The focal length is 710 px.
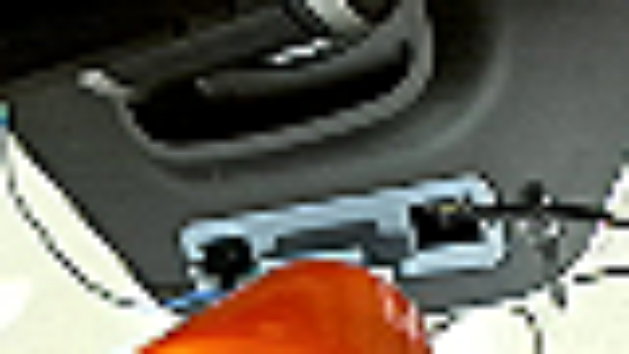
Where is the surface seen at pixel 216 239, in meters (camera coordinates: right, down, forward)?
(-0.066, 0.043, 0.489)

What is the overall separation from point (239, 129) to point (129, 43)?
19.6 cm

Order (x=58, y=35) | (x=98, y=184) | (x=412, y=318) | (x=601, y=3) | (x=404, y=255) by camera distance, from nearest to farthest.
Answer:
(x=412, y=318) → (x=58, y=35) → (x=601, y=3) → (x=404, y=255) → (x=98, y=184)

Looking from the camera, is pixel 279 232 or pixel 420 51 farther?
pixel 279 232

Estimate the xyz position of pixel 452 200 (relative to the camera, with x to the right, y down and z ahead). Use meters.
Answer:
(0.079, 0.013, 0.401)

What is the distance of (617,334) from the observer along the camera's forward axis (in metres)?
0.752

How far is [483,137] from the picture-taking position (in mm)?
383

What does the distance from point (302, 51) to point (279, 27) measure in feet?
0.303

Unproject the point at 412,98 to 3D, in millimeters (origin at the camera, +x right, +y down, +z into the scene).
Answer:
(51, -41, 366)

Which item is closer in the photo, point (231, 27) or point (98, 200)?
point (231, 27)

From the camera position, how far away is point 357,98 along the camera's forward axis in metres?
0.402

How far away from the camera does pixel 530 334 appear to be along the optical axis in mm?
790

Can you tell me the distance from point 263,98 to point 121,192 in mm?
129

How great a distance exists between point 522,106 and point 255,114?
0.174 m

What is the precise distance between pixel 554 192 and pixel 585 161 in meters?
0.024

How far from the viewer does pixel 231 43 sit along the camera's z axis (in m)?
0.373

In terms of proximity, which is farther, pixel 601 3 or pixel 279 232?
pixel 279 232

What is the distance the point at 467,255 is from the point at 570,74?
115mm

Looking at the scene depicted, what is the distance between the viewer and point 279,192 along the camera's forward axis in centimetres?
45.4

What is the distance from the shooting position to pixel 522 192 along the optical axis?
0.381m

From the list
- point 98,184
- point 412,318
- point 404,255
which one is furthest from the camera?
point 98,184

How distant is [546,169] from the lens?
37.3 centimetres

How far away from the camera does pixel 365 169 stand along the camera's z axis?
1.376 feet
